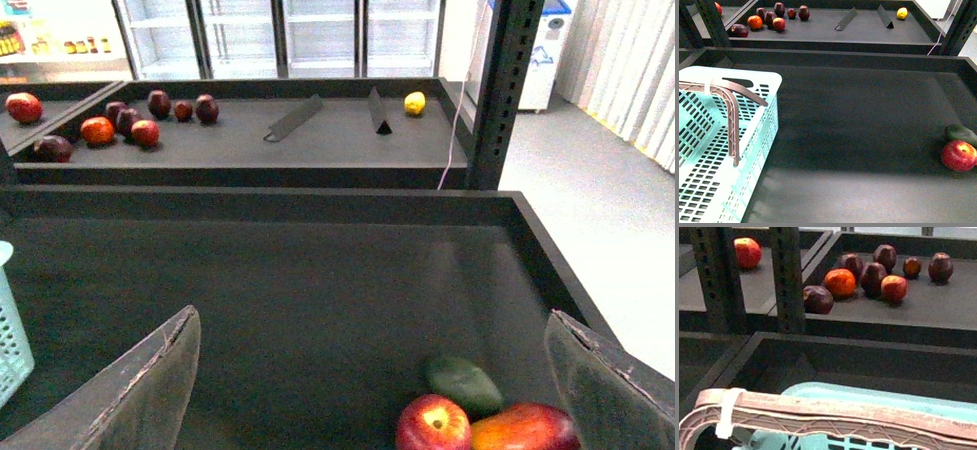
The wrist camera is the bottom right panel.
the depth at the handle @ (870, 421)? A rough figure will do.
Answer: 30 cm
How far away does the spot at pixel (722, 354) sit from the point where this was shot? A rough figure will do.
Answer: 97 cm
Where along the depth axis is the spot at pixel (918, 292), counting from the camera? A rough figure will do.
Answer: 139 cm
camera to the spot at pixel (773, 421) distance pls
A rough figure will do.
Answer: 32 cm
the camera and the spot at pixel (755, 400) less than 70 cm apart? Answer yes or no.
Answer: Yes
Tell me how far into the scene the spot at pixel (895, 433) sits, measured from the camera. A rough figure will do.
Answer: 29 cm
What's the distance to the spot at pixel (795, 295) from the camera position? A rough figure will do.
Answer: 93 cm
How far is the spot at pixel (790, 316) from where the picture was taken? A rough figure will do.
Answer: 96 cm
